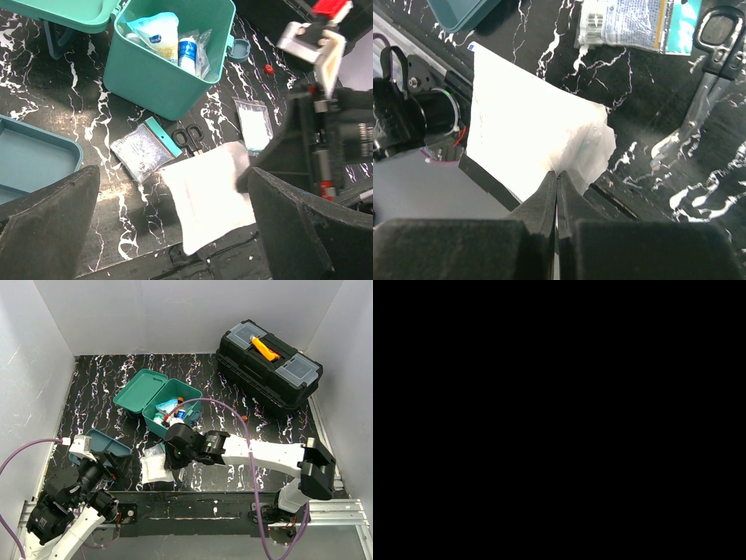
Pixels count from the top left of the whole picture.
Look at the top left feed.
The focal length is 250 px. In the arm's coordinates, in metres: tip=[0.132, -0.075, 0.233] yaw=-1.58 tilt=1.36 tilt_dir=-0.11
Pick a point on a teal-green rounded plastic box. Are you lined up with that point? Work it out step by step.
Teal-green rounded plastic box: at (161, 87)
Spot straight below the gripper: (104, 224)
Gap right in the picture ~ 0.044 m
Gap up in the picture ~ 0.182 m
Picture right, in the arm's axes = (cos(yaw), sin(yaw)) = (cos(-1.58), sin(-1.58)) = (-0.009, -1.000)
Picture up, in the arm's axes = (-sin(yaw), cos(yaw)) = (1.000, -0.009)
Move = gap right * picture right + gap up * picture up = 0.044 * (-0.009, -1.000) + 0.182 * (1.000, -0.009) = (0.182, -0.046) m
New position = tip + move = (0.132, -0.075) + (0.182, -0.046) = (0.314, -0.121) m
Length of the move = sqrt(0.182**2 + (-0.046)**2) = 0.188 m
Lined up (within 0.02 m)? 0.188 >= 0.02, so no
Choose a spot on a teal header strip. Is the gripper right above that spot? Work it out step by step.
Teal header strip: at (162, 137)
Spot straight below the gripper: (104, 224)
Gap right in the picture ~ 0.076 m
Gap up in the picture ~ 0.143 m
Picture right, in the arm's axes = (cos(yaw), sin(yaw)) = (cos(-1.58), sin(-1.58)) = (-0.009, -1.000)
Picture up, in the arm's axes = (-sin(yaw), cos(yaw)) = (1.000, -0.009)
Move = gap right * picture right + gap up * picture up = 0.076 * (-0.009, -1.000) + 0.143 * (1.000, -0.009) = (0.142, -0.077) m
New position = tip + move = (0.132, -0.075) + (0.142, -0.077) = (0.274, -0.152) m
Length of the move = sqrt(0.142**2 + (-0.077)**2) = 0.162 m
Lined up (within 0.02 m)? 0.162 >= 0.02, so no
